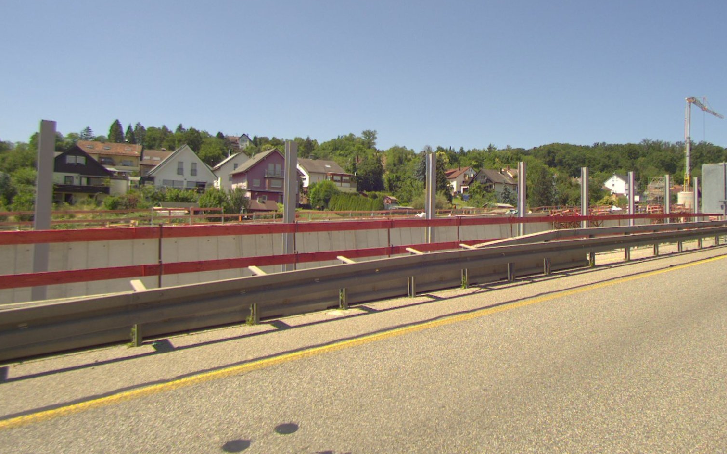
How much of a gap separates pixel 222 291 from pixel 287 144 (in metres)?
22.6

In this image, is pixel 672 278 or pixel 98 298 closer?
pixel 672 278

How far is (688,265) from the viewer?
10973mm

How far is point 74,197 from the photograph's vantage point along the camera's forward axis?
71634 millimetres

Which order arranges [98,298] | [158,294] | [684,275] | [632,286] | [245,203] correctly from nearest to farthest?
1. [632,286]
2. [684,275]
3. [98,298]
4. [158,294]
5. [245,203]

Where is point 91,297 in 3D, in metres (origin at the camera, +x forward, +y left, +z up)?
(27.78, 15.27, -3.75)

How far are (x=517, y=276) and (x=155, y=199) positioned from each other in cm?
6816

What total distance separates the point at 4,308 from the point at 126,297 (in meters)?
5.61

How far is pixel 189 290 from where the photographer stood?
31104 mm

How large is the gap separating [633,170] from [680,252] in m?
11.7

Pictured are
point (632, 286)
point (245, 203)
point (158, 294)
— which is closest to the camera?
point (632, 286)

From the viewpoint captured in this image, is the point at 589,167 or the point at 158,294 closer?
the point at 589,167

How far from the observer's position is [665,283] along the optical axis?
28.3ft

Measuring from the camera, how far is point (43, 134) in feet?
28.5

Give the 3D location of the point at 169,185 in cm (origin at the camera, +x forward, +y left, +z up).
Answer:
(7914, 3166, 665)

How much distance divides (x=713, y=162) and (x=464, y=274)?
16.9 metres

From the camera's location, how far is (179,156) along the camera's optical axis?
79.7m

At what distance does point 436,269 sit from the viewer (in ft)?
24.2

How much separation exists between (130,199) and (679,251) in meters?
64.5

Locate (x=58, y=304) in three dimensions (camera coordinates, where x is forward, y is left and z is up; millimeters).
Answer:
(26877, 16481, -3968)

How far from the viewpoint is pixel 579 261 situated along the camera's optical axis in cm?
1107

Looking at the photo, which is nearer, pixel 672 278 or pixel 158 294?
pixel 672 278

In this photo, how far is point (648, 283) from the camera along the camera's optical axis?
28.1 feet
